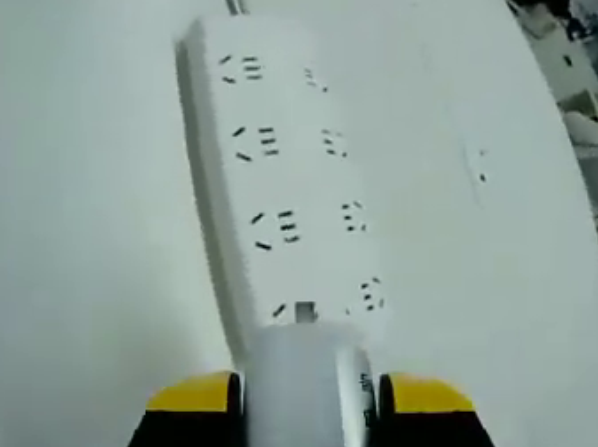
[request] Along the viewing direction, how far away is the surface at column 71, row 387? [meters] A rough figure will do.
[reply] around 0.14 m
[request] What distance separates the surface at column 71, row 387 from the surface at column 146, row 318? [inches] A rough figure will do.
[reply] around 2 in
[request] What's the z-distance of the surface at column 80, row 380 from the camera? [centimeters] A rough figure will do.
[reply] around 15 cm
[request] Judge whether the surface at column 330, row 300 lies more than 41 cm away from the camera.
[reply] no
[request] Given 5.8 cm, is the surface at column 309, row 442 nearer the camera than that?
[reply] no
